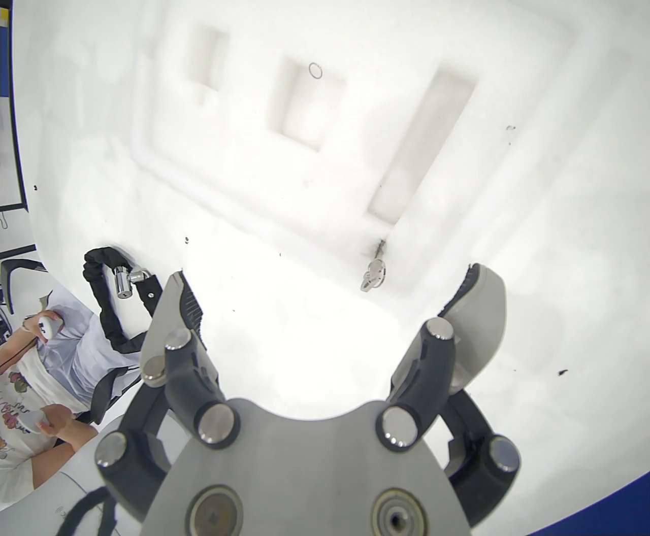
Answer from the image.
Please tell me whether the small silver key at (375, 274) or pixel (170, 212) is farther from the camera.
pixel (170, 212)
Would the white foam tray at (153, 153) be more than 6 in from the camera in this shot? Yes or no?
yes
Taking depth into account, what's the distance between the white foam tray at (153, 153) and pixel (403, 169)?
8.9 in
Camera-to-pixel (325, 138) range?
6.7 in
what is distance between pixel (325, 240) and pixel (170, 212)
8.6 in
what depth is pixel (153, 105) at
8.3 in
